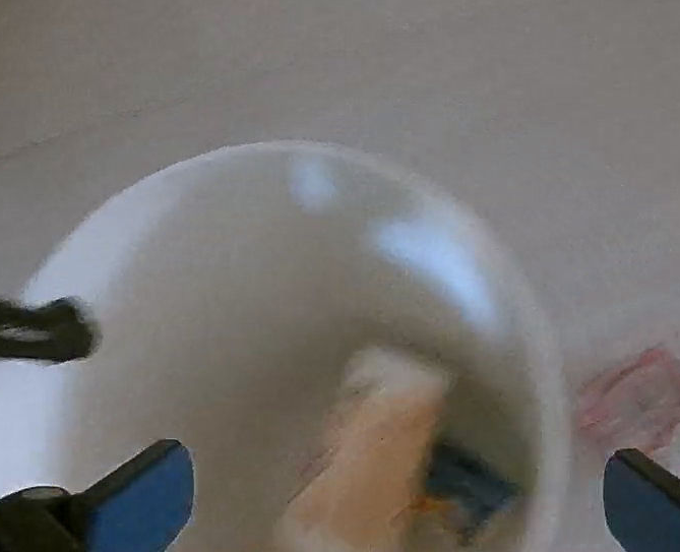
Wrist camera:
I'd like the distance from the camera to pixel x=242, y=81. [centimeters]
69.6 centimeters

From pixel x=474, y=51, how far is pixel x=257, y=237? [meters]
0.353 meters

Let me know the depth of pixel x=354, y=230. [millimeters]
354 millimeters

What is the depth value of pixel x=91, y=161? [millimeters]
715 millimeters

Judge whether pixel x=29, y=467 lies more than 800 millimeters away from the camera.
nope

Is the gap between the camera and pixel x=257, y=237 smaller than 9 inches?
nope

